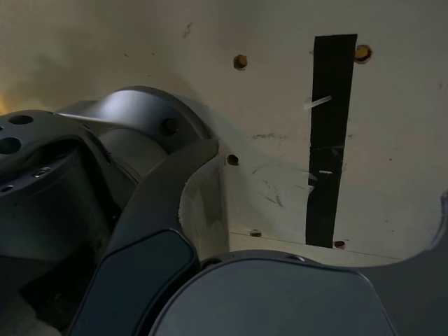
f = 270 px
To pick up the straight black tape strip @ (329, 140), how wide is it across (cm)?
Around 2.0 cm
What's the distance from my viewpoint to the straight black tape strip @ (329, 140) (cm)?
Around 16.9 cm
